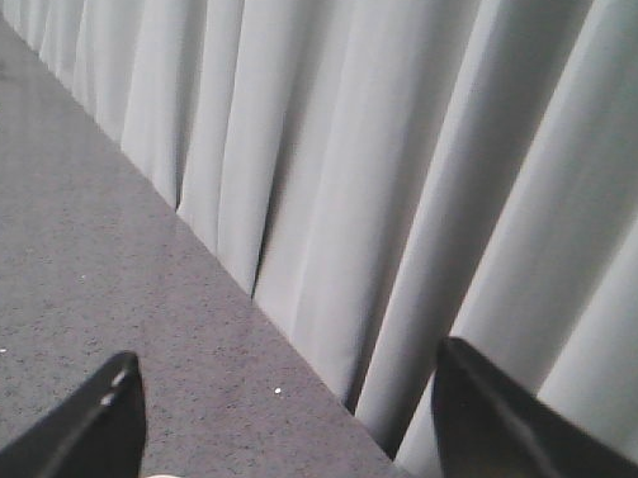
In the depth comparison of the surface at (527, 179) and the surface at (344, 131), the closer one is the surface at (527, 179).
